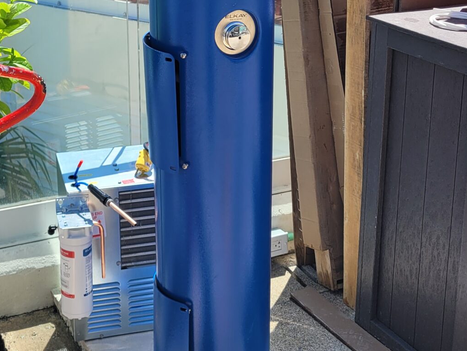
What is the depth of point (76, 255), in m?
2.215
